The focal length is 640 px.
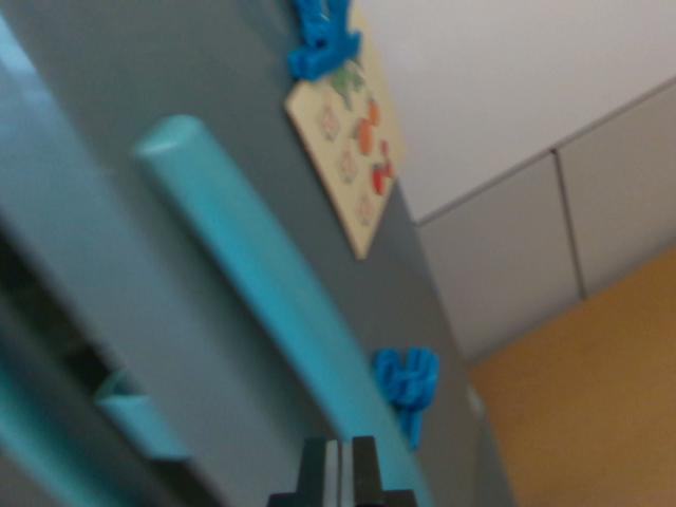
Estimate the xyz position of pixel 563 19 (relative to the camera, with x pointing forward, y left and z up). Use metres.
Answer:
(0.499, -0.169, 0.185)

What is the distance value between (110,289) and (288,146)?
0.299ft

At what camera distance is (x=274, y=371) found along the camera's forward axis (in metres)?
0.191

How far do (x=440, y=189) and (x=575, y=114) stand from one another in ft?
0.426

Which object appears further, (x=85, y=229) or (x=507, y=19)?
(x=507, y=19)

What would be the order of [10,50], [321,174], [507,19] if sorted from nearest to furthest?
[10,50], [321,174], [507,19]

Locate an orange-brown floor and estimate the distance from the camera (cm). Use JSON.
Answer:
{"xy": [592, 401], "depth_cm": 56.1}

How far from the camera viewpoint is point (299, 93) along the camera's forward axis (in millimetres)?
232

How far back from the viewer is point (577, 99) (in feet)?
1.767

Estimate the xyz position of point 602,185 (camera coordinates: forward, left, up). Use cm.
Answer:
(59.7, -23.9, 6.9)

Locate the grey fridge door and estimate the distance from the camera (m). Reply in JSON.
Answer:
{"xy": [222, 95], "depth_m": 0.195}

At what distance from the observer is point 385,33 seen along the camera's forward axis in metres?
0.456

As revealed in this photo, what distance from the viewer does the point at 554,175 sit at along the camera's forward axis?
570 mm

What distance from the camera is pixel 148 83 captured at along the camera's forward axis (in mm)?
163

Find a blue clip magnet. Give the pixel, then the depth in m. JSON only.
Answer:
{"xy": [322, 42], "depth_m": 0.240}

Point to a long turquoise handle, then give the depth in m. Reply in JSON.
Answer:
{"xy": [264, 285], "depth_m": 0.174}

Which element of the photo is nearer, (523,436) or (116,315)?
(116,315)

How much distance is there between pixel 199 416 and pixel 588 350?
0.496 metres

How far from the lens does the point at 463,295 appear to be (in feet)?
1.976

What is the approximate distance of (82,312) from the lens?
17.0 centimetres

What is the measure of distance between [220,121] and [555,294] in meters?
0.520
